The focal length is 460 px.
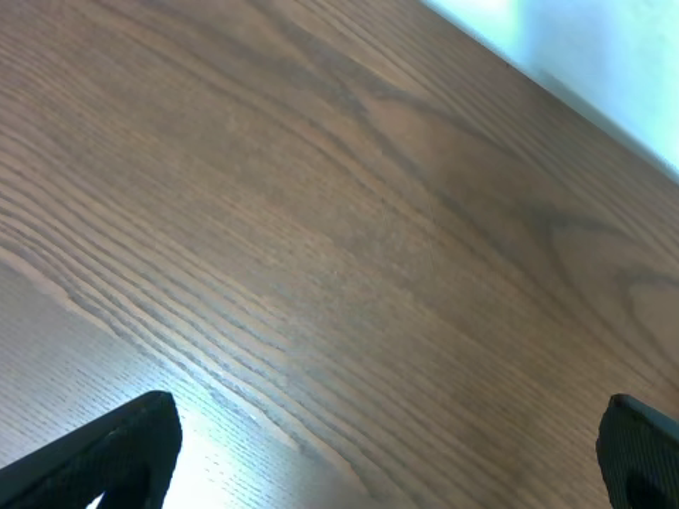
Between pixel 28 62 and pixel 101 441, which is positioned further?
pixel 28 62

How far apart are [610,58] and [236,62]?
293 millimetres

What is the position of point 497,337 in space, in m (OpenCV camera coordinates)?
(0.126, 0.066, 0.355)

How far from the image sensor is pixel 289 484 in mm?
343

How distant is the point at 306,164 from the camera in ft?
1.189

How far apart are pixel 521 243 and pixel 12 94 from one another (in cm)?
40.3

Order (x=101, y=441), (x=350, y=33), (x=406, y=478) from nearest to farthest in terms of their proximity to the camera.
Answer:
(x=101, y=441) < (x=406, y=478) < (x=350, y=33)

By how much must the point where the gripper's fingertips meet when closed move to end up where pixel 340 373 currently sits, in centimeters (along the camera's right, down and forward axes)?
(-0.7, 5.7, 25.5)

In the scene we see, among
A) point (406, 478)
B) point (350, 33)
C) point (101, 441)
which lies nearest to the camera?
point (101, 441)

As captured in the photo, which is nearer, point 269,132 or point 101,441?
point 101,441

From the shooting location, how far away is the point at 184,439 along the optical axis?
344mm

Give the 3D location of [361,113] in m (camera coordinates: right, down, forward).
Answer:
(0.018, -0.112, 0.367)

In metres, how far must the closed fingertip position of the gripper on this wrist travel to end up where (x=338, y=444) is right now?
0.274

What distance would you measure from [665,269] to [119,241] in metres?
0.438

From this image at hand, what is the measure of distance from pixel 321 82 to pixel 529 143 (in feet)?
0.582

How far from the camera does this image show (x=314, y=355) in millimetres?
351

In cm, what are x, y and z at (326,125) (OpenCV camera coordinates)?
(-1.0, -10.2, 36.5)

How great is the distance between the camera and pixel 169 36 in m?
0.368

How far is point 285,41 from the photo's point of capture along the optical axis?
0.370m

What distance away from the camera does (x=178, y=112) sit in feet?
1.193

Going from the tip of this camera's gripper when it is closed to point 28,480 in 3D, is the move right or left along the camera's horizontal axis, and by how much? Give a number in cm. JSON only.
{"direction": "left", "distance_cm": 4.9}

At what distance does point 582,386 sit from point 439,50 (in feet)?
0.983

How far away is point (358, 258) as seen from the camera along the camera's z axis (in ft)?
1.173

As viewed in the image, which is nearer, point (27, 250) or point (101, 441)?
point (101, 441)

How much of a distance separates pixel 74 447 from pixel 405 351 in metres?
0.298

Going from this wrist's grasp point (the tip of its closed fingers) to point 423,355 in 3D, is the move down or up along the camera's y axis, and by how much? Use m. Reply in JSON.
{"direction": "down", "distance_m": 0.045}

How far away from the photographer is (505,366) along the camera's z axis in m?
0.353
